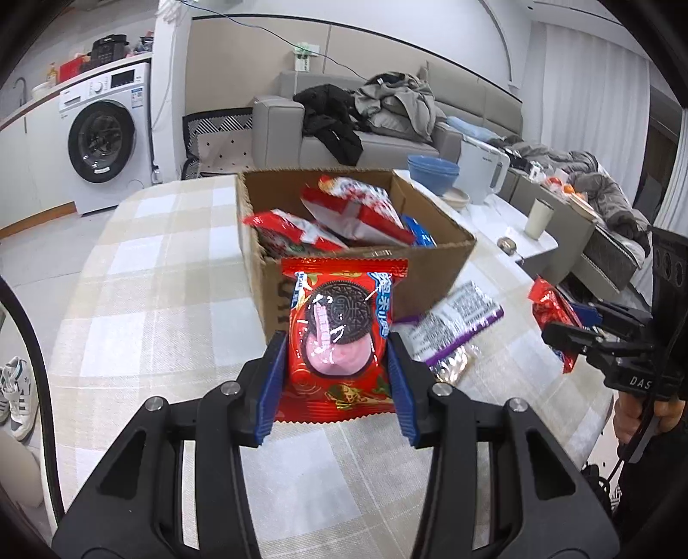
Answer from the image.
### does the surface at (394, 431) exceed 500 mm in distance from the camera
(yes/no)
no

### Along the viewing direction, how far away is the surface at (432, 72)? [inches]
It's roughly 90.3 in from the lens.

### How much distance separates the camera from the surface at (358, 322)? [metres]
It's 0.113 m away.

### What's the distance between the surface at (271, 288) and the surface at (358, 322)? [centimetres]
My estimate is 13.0 cm.

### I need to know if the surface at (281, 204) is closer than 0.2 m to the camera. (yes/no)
no

